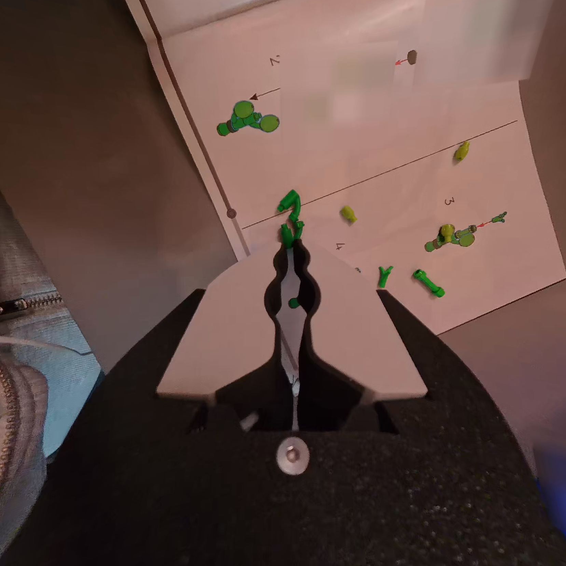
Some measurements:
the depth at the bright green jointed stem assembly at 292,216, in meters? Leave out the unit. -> 0.141
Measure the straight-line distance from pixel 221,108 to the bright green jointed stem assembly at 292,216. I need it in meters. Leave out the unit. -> 0.064
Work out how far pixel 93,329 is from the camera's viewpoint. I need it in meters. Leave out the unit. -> 0.148
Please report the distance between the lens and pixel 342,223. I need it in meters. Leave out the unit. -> 0.146
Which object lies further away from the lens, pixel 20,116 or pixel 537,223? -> pixel 537,223
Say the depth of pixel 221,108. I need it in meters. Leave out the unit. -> 0.133
